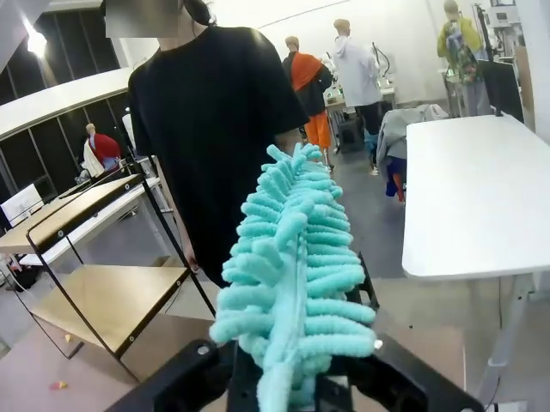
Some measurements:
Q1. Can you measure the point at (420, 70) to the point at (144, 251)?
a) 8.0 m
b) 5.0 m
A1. b

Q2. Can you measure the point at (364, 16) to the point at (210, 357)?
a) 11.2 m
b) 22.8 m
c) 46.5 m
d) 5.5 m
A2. d

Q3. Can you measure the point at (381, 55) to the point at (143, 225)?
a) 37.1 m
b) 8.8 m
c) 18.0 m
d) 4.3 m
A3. d

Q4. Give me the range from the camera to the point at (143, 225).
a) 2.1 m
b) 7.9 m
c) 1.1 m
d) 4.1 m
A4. d

